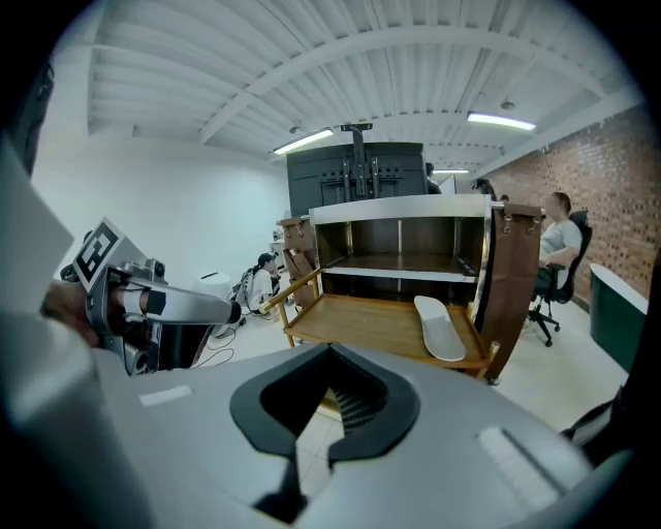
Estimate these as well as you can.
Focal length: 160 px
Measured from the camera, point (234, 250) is 271.8 centimetres away.
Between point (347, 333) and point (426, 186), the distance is 128.9 centimetres.
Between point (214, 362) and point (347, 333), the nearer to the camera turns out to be point (347, 333).
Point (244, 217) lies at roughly 285.8 centimetres from the camera.
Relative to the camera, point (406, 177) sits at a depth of 108.8 centimetres.
